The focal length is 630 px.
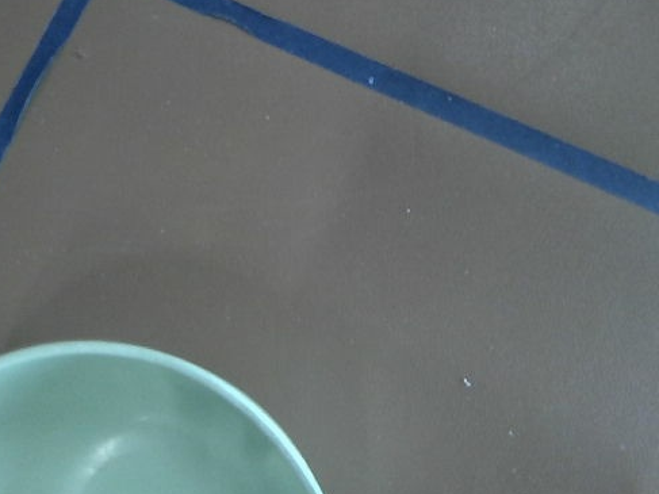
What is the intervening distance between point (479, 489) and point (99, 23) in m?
0.21

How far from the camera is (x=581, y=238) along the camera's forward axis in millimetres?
208

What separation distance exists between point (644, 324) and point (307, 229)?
4.47 inches

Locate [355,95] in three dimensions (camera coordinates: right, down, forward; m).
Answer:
(0.009, -0.053, 0.216)

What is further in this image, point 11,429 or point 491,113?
point 491,113

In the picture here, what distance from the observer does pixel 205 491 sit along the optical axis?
208 millimetres

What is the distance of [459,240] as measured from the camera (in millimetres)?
211

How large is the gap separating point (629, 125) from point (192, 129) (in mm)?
149

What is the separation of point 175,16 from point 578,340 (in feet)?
0.58

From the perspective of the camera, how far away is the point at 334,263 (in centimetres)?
21.2

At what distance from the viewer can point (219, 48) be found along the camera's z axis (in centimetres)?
22.0

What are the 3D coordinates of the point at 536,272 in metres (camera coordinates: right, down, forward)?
(0.068, 0.008, 0.208)

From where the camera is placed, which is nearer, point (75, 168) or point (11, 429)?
point (11, 429)

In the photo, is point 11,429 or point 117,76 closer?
point 11,429

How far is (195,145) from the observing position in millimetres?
218

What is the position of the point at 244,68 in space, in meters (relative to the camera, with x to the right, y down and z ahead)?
(-0.030, -0.063, 0.219)

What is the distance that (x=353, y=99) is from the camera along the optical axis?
0.22 metres

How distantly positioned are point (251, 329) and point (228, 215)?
0.130 feet

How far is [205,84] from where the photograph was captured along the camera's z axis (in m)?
0.22

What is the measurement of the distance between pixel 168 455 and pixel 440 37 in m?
0.17

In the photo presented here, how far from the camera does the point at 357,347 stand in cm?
21.0
